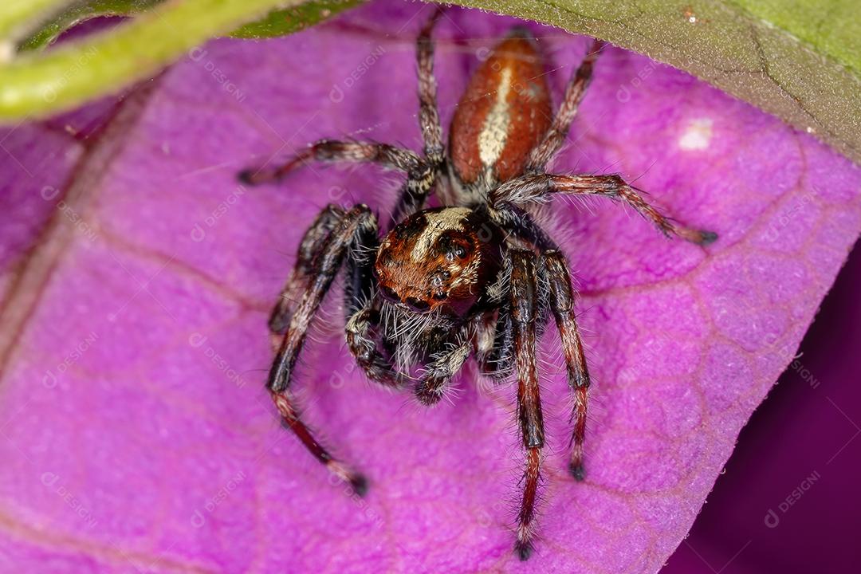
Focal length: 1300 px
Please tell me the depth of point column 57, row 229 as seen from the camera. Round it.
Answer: 3 cm
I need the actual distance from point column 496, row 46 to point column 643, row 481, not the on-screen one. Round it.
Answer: 1 cm
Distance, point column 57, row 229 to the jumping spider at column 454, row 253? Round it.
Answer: 1 cm
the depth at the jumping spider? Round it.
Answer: 3 cm
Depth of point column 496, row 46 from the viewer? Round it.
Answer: 3 cm
